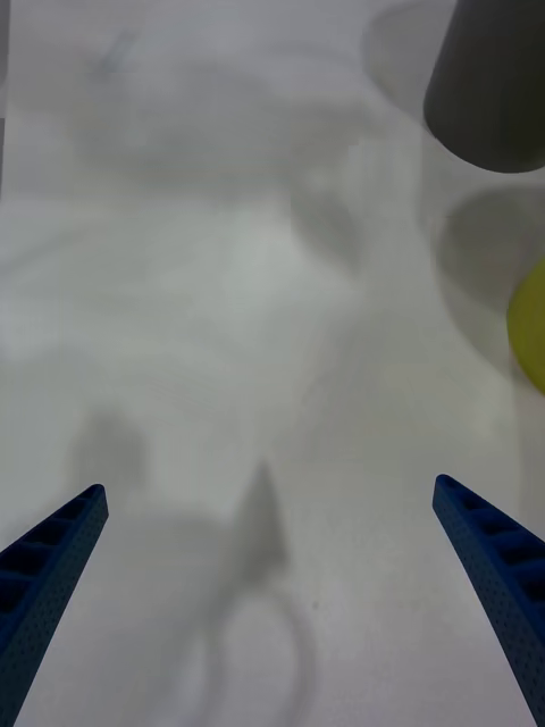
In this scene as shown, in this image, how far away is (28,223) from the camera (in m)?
0.37

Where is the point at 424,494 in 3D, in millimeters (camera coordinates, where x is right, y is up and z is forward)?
(116, -95, 329)

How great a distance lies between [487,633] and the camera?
0.30 metres

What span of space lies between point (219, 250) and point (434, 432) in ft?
0.76

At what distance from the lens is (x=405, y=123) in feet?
1.58

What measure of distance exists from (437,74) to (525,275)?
23.1 centimetres

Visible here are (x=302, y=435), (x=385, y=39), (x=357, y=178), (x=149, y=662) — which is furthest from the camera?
(x=385, y=39)

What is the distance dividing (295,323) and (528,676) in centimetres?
29.5

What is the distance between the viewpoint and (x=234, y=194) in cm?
41.0

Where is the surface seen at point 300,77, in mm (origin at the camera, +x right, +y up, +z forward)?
(36, 316, 483)

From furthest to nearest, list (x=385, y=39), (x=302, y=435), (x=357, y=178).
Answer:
1. (x=385, y=39)
2. (x=357, y=178)
3. (x=302, y=435)

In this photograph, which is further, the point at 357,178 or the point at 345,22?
the point at 345,22

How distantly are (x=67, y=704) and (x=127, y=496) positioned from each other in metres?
0.12

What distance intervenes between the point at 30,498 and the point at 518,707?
0.35 metres

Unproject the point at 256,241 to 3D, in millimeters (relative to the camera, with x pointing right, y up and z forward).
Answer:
(-10, 110, 393)

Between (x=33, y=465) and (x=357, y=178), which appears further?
(x=357, y=178)

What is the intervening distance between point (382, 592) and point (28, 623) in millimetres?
265

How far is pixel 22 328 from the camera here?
1.099 ft

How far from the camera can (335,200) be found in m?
0.42

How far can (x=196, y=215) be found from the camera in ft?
1.30

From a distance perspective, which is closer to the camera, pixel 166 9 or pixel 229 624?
pixel 229 624

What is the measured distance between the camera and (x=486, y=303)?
40.3cm

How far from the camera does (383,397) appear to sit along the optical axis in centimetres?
35.2
